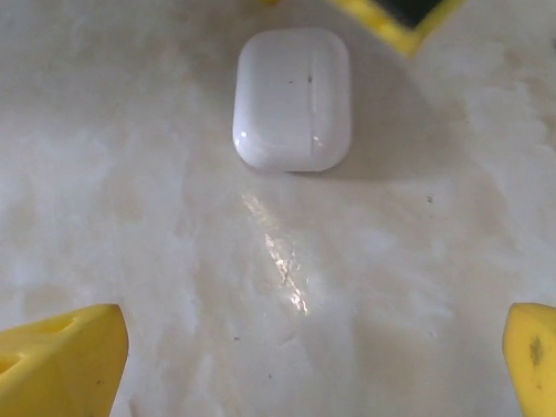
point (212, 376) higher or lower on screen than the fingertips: Lower.
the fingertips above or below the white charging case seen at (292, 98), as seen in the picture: Below.
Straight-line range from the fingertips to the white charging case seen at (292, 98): 9.0 cm.
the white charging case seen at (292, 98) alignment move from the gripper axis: 0.8 cm to the left; 2.4 cm up.
